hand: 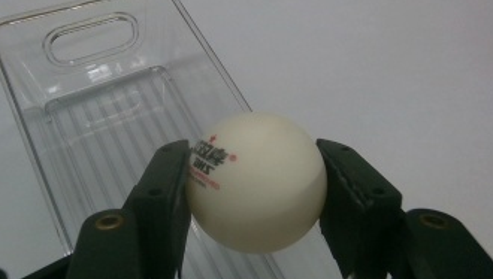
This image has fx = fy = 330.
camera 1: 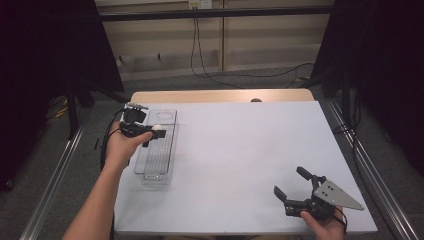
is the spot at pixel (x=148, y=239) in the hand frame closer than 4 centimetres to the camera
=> No
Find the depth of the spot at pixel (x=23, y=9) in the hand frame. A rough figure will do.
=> 24 centimetres
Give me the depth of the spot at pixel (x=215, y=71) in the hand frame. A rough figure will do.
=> 26 centimetres
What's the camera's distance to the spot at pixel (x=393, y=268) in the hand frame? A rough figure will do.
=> 7 centimetres
